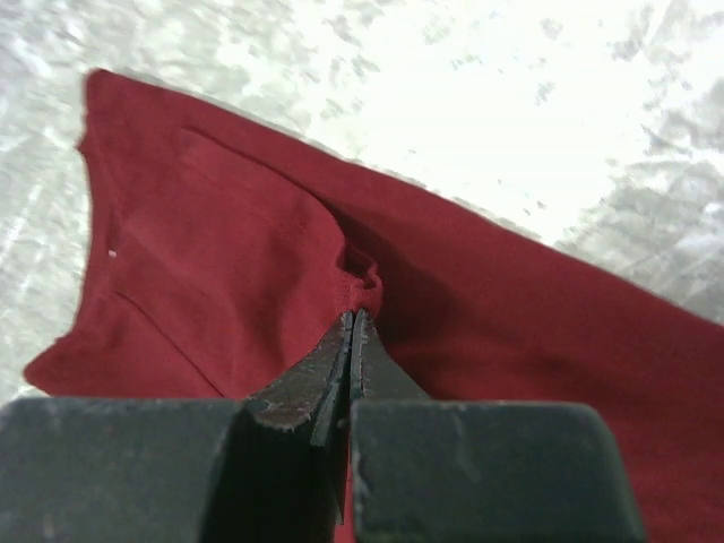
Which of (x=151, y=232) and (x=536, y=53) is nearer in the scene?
(x=536, y=53)

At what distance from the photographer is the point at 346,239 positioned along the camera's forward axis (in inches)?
8.03

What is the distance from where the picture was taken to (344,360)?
0.105 m

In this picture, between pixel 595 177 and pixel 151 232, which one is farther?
pixel 151 232

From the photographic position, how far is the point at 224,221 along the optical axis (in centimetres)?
23.2

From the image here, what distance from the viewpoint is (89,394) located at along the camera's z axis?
0.302m

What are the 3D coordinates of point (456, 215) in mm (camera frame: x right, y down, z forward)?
(35, -22, 184)

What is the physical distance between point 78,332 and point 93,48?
190mm

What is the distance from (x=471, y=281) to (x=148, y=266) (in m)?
0.198

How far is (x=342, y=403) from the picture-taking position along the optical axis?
79mm

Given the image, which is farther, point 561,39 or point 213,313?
point 213,313

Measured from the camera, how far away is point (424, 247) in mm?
189

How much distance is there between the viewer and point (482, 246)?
179 millimetres

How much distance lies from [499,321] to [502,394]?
31 mm

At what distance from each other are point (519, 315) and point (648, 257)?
0.162 feet

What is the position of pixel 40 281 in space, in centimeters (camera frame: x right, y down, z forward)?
(-27.3, 1.0, 36.3)

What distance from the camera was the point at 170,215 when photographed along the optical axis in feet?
0.810

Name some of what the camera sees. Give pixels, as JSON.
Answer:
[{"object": "cloth", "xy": [360, 283]}]
